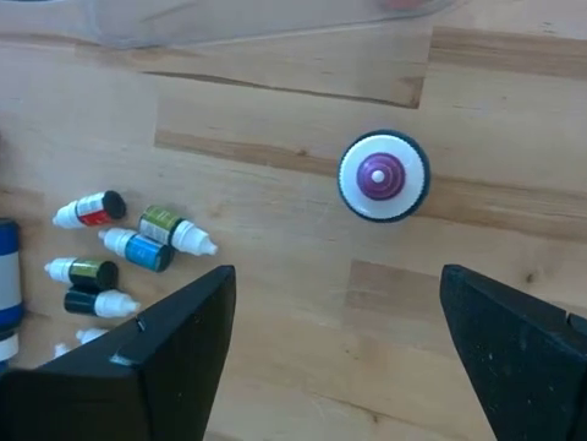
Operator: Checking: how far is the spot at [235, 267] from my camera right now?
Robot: Approximately 24.9 centimetres.
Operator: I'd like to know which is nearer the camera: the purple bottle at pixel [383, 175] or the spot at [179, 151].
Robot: The purple bottle at pixel [383, 175] is in front.
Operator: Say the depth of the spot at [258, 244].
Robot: It's about 24.4 centimetres away.
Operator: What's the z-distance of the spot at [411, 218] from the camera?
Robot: Its depth is about 21.9 centimetres.
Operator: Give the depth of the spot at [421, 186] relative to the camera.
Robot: I'd estimate 12.6 centimetres.
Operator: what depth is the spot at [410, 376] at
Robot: Close to 22.8 centimetres.
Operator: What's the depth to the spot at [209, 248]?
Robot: 24.0 centimetres or so.
